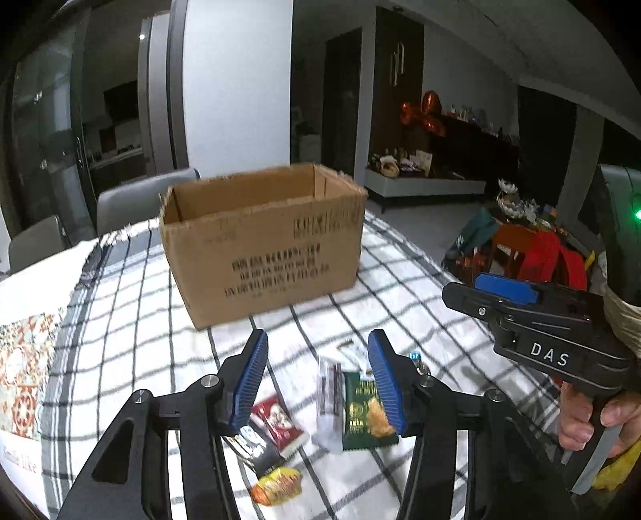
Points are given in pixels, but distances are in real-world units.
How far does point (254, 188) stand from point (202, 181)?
8.1 centimetres

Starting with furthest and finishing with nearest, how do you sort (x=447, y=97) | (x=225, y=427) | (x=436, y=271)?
1. (x=447, y=97)
2. (x=436, y=271)
3. (x=225, y=427)

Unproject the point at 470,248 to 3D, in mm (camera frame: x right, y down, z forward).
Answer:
(368, -57, 510)

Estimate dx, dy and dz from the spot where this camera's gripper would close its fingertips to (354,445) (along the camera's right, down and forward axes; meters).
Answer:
(0.034, 0.124, 0.053)

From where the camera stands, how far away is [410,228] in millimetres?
2163

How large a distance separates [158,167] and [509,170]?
461.4cm

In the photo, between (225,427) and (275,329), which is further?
(275,329)

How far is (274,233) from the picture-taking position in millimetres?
251

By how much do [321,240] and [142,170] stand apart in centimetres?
333.1

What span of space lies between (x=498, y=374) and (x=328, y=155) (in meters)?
3.464

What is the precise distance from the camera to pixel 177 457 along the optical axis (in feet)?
0.515

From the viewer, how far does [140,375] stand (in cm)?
22.2

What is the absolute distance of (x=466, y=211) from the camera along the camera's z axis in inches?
104.96

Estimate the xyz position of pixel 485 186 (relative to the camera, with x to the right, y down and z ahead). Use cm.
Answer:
(246.6, -125.7, 284.7)

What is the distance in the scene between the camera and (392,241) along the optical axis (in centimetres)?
47.8

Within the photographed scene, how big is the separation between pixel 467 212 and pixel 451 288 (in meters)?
3.204

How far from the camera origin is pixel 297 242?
270mm

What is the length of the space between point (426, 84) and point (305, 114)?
1815mm

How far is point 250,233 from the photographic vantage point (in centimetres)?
23.9

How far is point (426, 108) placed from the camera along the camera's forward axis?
2.096 meters

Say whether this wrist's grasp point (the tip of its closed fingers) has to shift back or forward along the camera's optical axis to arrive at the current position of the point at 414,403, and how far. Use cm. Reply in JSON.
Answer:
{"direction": "back", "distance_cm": 6.0}

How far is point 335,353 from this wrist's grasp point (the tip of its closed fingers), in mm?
156

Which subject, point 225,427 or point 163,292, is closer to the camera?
point 225,427

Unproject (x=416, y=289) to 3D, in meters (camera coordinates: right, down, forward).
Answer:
(0.156, 0.027, 0.366)

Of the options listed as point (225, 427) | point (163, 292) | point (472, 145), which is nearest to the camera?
point (225, 427)

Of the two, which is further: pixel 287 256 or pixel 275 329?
pixel 275 329

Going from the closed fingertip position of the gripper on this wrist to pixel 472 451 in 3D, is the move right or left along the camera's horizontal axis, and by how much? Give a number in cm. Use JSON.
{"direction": "right", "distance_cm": 5.3}
